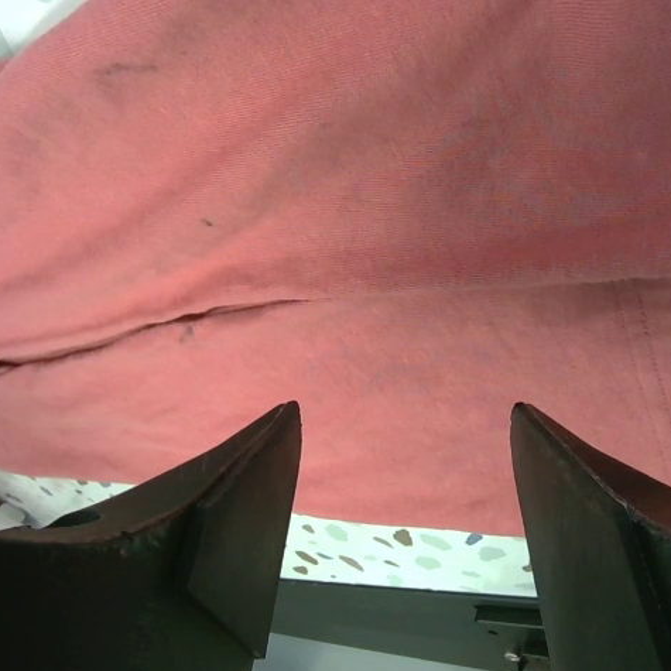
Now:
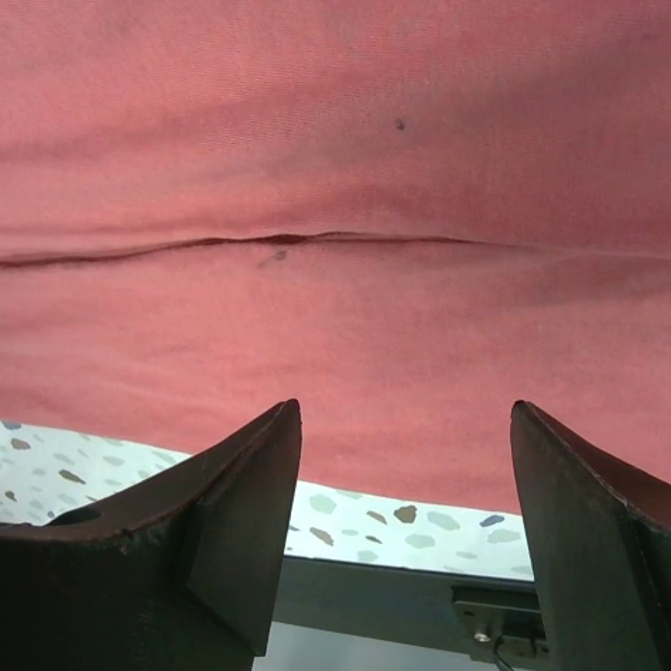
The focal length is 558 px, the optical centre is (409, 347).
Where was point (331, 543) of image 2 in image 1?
[361, 569]
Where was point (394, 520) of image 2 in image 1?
[397, 544]
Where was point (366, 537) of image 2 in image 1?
[384, 561]
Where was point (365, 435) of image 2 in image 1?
[322, 469]
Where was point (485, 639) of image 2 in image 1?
[515, 658]
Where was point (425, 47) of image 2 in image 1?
[204, 160]
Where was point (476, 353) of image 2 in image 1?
[363, 389]
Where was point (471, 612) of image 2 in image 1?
[494, 631]
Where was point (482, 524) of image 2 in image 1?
[467, 543]
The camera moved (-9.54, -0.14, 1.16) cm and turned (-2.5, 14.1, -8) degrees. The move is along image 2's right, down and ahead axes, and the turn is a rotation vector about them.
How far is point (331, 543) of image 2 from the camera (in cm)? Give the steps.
Match in image 1: (361, 569)
Lens distortion: small
Corrected for the turn = (361, 569) rotated by (2.5, -14.1, 8) degrees = (188, 535)
Parallax in x = 188 - 331 = -143 px
Pixels from centre = 188 - 409 = -221 px
Depth = (focal length × move right - pixels from centre × move ahead) / parallax = (558 × (-9.54) - (-221) × 1.16) / (-143) = (-5323.32 - (-256.36)) / (-143) = -5066.96 / (-143) = 35.4 cm
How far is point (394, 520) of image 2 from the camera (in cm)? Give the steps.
Match in image 1: (397, 544)
Lens distortion: small
Corrected for the turn = (397, 544) rotated by (2.5, -14.1, 8) degrees = (231, 511)
Parallax in x = 231 - 394 = -163 px
Pixels from centre = 231 - 409 = -178 px
Depth = (focal length × move right - pixels from centre × move ahead) / parallax = (558 × (-9.54) - (-178) × 1.16) / (-163) = (-5323.32 - (-206.48)) / (-163) = -5116.84 / (-163) = 31.4 cm
